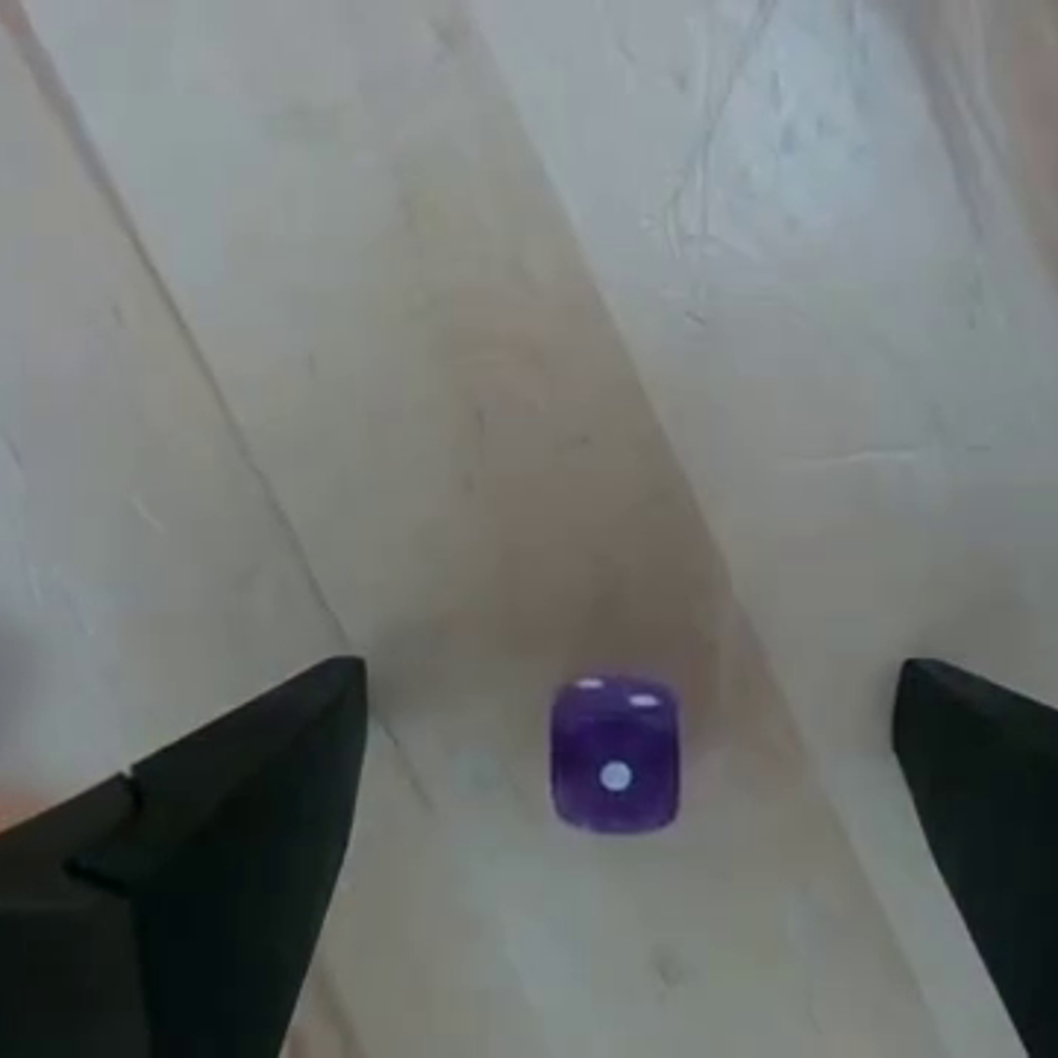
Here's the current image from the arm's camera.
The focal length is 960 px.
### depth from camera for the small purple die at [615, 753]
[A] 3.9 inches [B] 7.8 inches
A

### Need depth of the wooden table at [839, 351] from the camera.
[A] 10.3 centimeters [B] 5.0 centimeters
A

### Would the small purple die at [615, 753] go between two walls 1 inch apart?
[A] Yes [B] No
A

